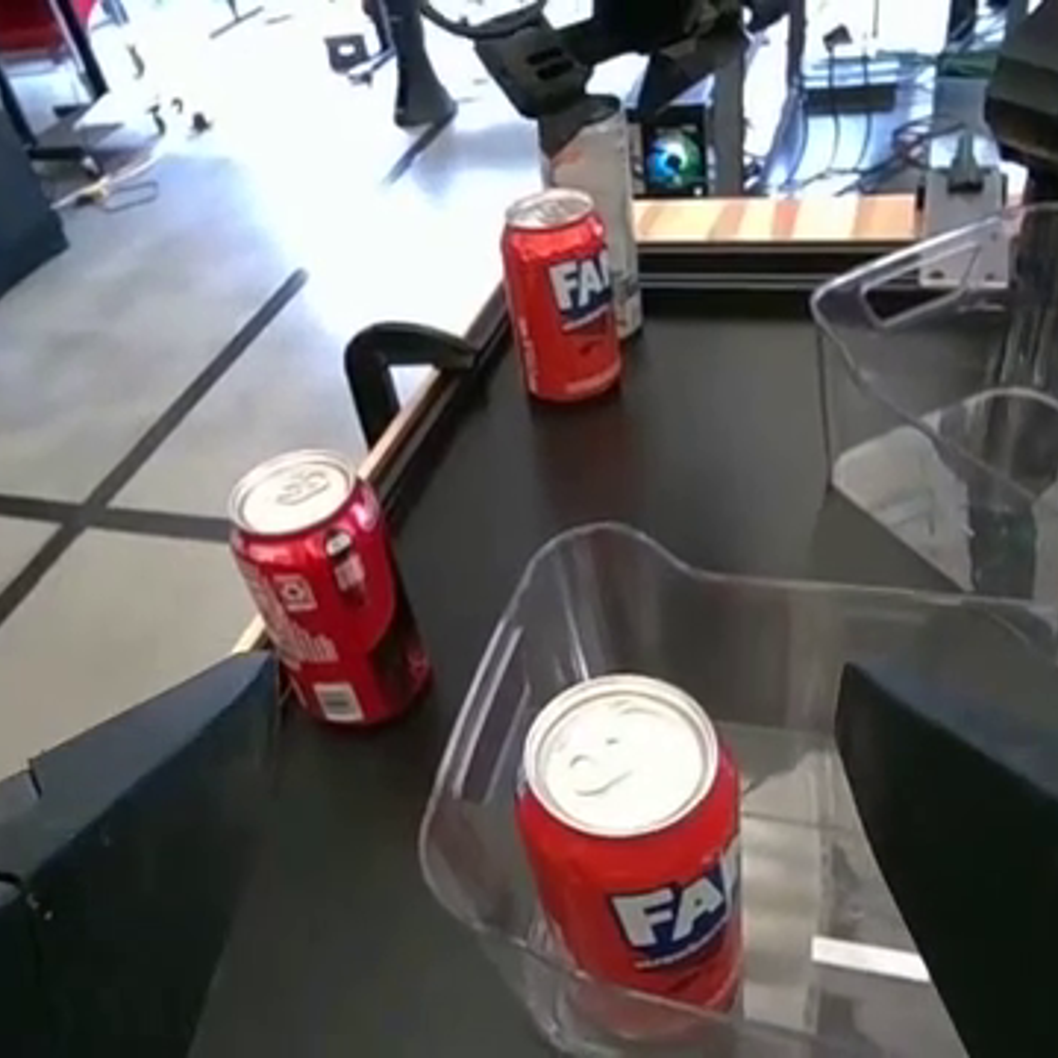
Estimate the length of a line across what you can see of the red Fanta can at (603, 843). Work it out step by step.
Physical span ≈ 6.0 cm
Endpoints: (522, 845), (739, 840)
Span in the image = sqrt((739 - 522)^2 + (845 - 840)^2) = 217 px
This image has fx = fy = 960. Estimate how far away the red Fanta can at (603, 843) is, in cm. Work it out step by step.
Depth = focal length * physical span / span in the image = 960 * 6.0 / 217 = 26.5 cm
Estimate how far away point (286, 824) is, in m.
0.424
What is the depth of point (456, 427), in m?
0.635
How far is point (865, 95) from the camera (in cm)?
246.2
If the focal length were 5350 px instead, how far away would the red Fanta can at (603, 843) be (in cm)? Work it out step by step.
Depth = focal length * physical span / span in the image = 5350 * 6.0 / 217 = 147.9 cm
